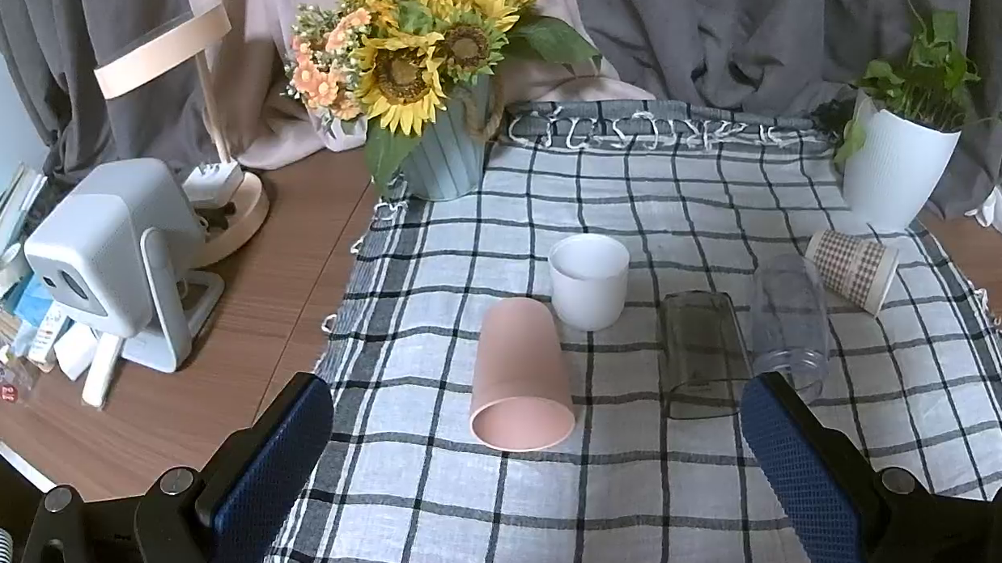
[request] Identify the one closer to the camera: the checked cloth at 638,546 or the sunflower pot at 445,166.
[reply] the checked cloth
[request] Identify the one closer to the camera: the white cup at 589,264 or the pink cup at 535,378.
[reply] the pink cup
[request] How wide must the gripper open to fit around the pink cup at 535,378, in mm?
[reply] 66 millimetres
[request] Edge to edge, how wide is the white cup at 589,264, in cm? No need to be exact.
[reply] 6 centimetres
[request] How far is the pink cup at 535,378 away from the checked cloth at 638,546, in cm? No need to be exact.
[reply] 14 centimetres
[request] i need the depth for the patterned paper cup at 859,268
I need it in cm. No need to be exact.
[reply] 40 centimetres
